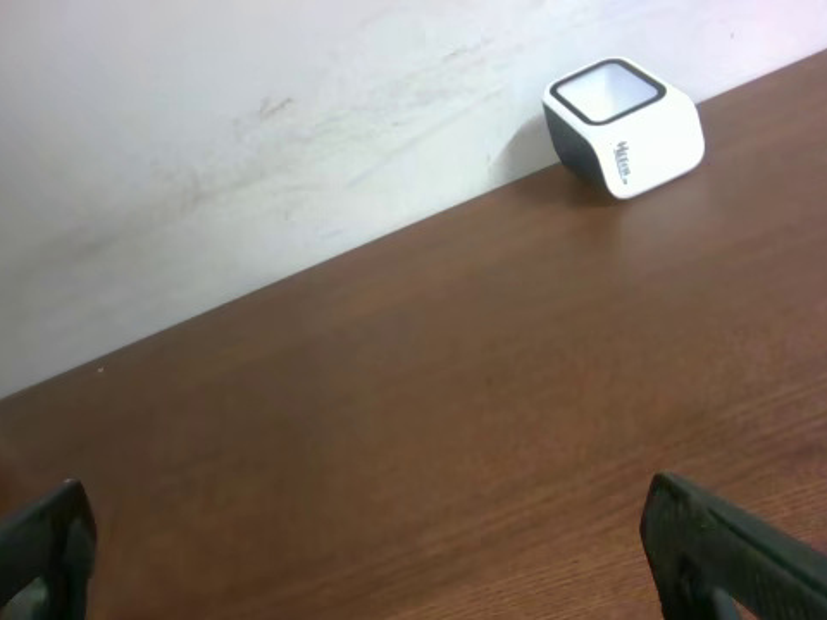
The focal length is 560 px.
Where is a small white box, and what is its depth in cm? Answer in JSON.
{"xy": [621, 117], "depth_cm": 46.6}
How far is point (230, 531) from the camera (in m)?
0.349
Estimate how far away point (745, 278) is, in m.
0.348
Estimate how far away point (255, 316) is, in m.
0.595
